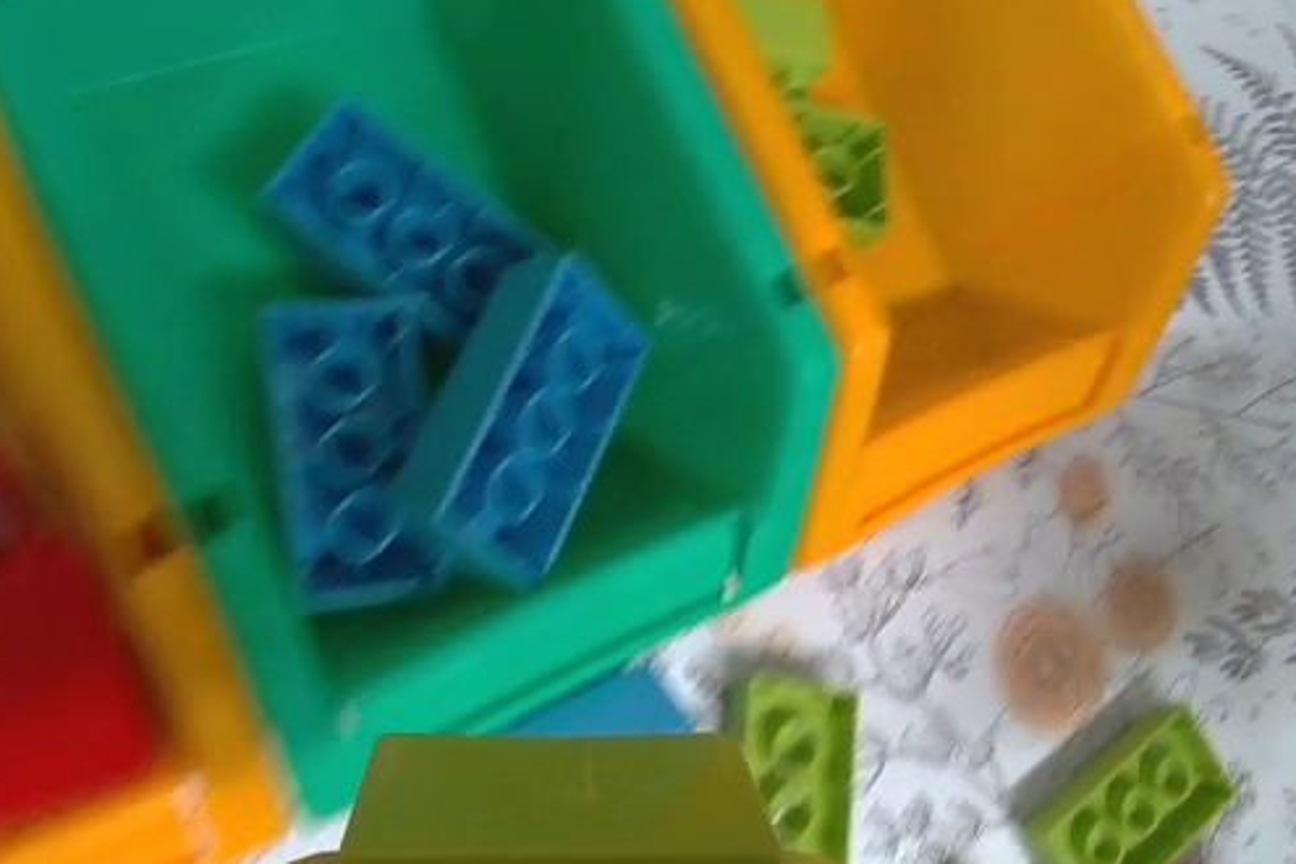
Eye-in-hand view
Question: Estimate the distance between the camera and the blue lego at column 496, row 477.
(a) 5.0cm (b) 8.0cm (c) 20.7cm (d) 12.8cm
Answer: c

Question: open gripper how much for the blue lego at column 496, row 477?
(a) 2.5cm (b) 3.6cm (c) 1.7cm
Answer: b

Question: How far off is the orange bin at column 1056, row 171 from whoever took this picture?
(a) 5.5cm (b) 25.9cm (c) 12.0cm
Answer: b

